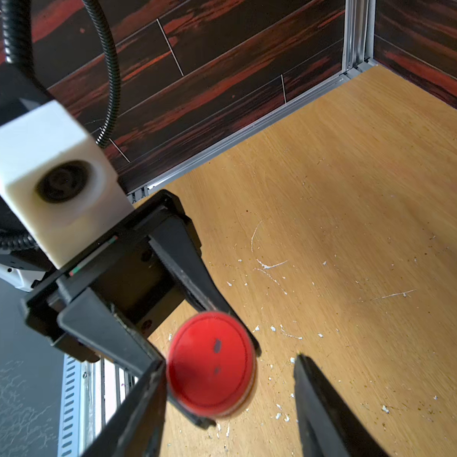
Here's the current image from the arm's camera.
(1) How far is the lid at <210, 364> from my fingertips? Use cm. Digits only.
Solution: 0.7
